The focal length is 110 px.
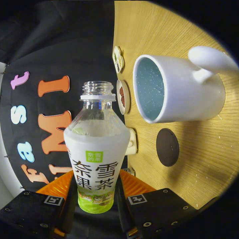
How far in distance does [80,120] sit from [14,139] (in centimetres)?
115.4

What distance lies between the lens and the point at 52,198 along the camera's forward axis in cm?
5.2

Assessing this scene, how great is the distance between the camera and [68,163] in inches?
27.80

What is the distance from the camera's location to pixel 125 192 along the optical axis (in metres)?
0.082

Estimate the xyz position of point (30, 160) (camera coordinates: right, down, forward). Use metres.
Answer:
(-0.797, 0.443, 0.680)

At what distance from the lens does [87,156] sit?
7.5 cm

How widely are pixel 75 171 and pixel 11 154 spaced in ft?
4.272

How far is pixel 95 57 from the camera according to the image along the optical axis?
75.4cm

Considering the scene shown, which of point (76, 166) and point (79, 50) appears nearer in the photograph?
point (76, 166)

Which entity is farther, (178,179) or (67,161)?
(67,161)

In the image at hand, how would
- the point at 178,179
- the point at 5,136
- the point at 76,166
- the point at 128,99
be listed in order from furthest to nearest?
the point at 5,136 → the point at 128,99 → the point at 178,179 → the point at 76,166

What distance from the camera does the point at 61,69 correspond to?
2.372 ft

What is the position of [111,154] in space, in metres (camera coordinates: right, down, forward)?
(-0.005, 0.031, 0.080)

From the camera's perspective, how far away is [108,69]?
0.761m

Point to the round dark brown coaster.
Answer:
[167,147]

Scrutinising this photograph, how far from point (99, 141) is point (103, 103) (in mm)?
36

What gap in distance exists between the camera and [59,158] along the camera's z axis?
700 mm

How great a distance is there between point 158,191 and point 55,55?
1.174 metres
